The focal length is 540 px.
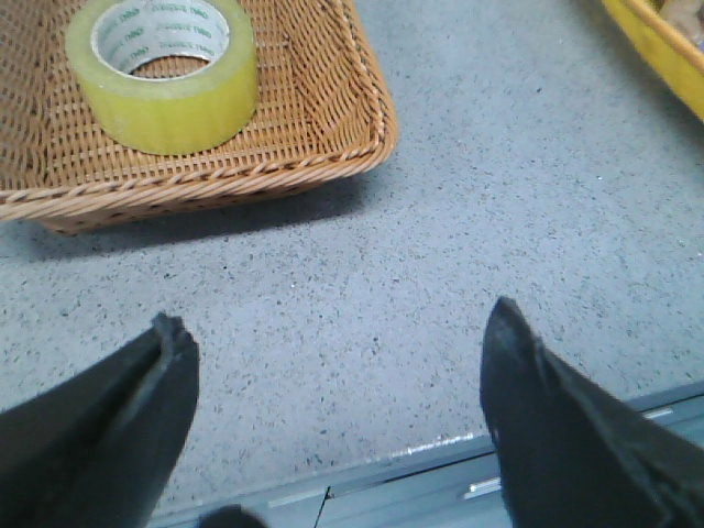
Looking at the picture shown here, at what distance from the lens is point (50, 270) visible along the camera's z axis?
0.315 metres

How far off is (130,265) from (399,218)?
170mm

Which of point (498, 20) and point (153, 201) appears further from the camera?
point (498, 20)

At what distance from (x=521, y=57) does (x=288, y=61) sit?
199mm

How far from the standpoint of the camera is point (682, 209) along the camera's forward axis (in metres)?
0.383

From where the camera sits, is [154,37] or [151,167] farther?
[154,37]

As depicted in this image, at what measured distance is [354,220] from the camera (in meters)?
0.354

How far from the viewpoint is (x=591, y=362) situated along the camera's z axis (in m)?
0.314

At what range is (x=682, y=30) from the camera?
0.443 metres

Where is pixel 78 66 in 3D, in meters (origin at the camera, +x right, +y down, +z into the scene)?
(-0.158, -0.100, 0.313)

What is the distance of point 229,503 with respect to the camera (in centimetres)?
25.9

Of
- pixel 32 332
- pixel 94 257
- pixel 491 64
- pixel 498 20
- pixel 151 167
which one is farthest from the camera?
pixel 498 20

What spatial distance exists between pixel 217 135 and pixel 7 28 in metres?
0.159

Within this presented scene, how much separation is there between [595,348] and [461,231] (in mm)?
106

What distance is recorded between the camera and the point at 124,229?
33.4 cm

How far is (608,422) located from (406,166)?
1.040 ft

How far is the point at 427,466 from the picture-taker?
0.286 metres

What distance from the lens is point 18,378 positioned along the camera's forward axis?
0.921 feet

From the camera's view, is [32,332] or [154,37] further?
[154,37]

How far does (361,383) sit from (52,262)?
0.193 meters

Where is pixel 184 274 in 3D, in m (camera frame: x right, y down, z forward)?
(-0.100, 0.021, 0.322)

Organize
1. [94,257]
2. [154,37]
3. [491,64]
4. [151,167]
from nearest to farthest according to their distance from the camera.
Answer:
[94,257] < [151,167] < [154,37] < [491,64]

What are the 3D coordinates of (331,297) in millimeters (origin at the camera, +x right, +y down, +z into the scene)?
(-13, 35, 322)
